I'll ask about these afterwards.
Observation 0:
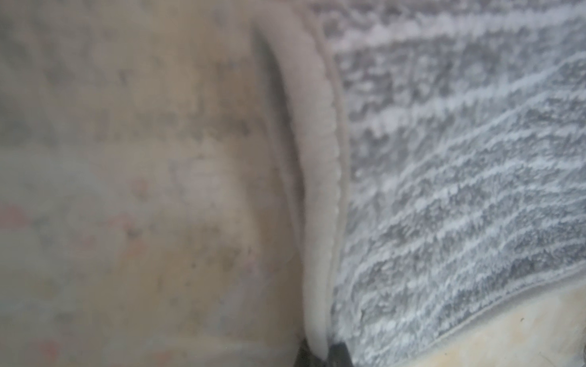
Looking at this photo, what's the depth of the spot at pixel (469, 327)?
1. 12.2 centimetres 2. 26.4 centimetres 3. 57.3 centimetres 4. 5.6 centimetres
1
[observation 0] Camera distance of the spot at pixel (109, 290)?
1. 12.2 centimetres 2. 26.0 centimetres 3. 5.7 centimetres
3
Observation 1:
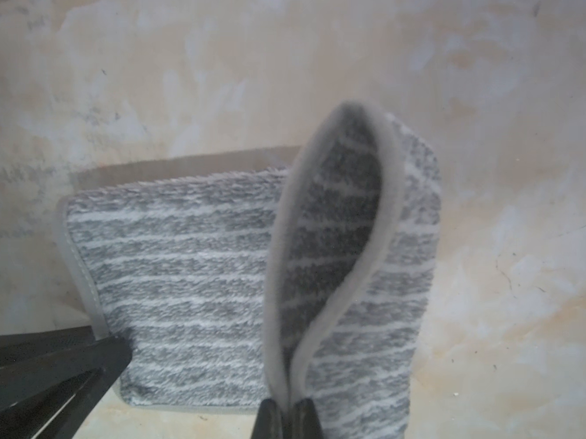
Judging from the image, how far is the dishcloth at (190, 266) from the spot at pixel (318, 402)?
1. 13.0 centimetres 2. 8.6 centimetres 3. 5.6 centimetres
2
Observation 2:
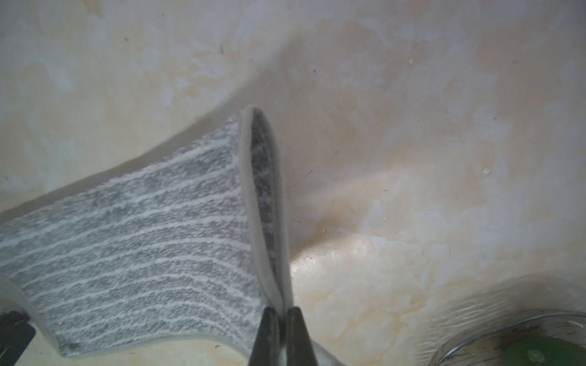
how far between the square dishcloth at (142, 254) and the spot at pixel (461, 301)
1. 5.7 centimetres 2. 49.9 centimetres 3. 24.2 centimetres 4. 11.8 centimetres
3
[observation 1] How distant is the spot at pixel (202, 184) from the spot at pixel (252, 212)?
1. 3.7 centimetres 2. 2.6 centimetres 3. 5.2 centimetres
2
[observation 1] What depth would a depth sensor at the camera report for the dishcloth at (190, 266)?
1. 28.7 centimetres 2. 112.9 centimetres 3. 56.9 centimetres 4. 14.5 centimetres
4
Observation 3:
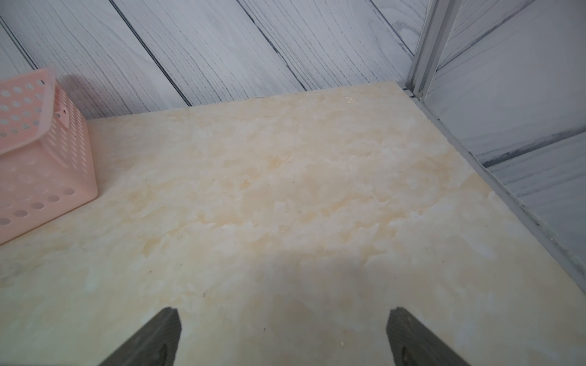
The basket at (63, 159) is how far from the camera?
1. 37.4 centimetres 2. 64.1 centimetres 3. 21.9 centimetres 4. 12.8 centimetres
3
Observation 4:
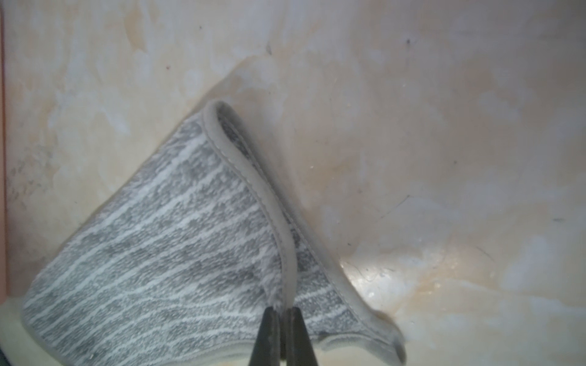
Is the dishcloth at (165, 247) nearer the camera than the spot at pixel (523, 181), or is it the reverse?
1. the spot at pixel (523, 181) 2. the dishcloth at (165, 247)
1
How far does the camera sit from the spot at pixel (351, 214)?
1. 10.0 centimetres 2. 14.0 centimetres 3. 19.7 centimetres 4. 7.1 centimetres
1
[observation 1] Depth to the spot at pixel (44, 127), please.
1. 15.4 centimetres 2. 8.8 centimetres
1
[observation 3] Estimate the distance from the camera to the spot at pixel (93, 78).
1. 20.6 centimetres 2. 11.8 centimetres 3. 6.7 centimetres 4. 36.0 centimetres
4
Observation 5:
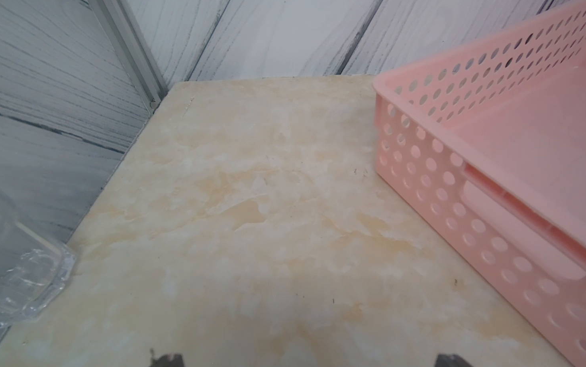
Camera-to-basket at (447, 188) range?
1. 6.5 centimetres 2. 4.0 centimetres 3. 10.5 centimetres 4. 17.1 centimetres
4
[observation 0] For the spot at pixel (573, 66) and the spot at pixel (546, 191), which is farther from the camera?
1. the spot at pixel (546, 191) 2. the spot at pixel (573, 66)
1
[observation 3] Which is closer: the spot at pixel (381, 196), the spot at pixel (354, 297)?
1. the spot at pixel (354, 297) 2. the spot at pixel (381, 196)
1
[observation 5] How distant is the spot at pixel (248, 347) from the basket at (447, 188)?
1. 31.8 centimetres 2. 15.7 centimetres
2
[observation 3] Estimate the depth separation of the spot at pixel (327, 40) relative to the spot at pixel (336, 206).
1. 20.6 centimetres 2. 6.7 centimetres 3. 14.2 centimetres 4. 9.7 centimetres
3
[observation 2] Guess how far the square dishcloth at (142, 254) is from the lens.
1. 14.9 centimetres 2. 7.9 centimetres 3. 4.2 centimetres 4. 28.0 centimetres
1
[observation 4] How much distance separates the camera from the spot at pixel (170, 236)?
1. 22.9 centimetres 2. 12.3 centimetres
2
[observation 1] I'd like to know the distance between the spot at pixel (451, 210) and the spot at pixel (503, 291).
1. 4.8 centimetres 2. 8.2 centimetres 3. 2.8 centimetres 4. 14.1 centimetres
1
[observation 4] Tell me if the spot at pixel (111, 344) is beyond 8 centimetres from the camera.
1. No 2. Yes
2
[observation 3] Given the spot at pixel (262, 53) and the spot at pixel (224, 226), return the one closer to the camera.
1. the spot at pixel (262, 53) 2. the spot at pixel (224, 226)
2
